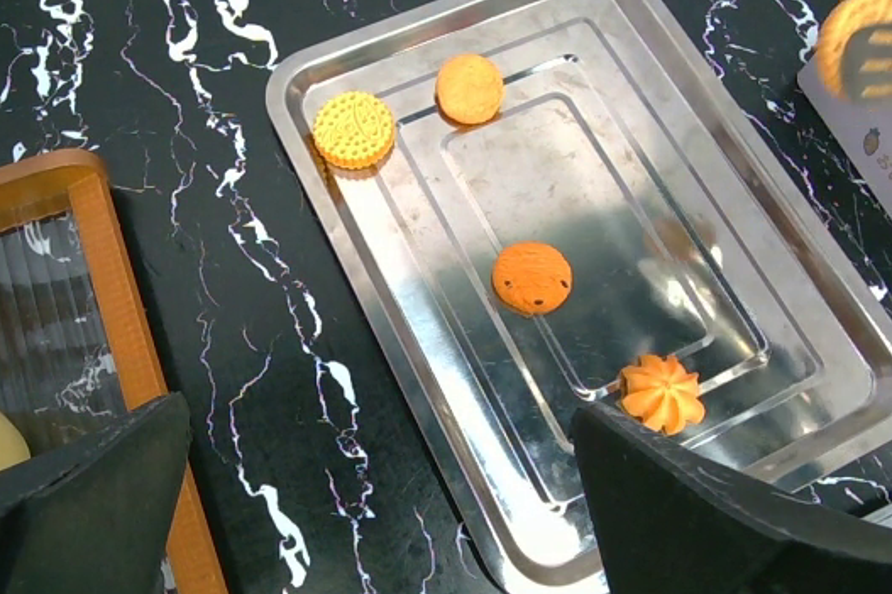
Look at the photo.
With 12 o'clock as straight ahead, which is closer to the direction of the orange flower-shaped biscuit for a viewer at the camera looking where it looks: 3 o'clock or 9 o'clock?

3 o'clock

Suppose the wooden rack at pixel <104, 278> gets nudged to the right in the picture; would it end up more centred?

yes

